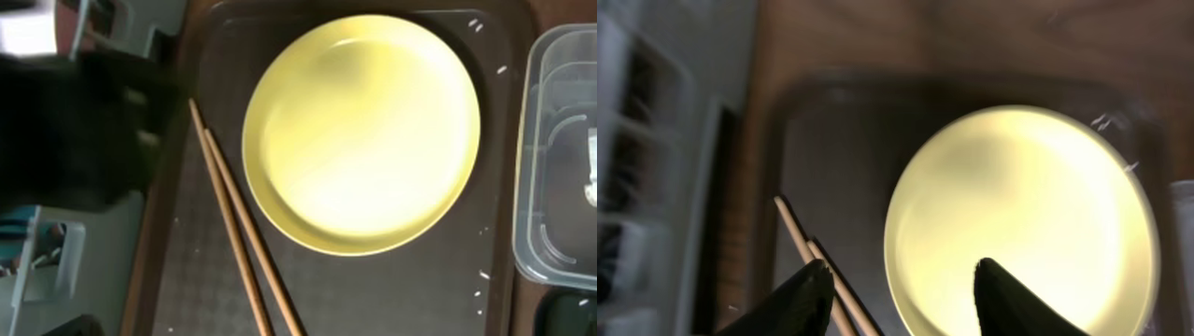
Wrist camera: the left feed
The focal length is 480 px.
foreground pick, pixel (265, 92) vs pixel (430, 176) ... pixel (430, 176)
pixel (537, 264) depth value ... 0.302 m
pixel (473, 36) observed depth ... 0.355 m
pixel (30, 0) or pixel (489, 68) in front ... pixel (30, 0)
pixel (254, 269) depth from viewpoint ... 0.391 m
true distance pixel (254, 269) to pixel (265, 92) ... 0.147 m
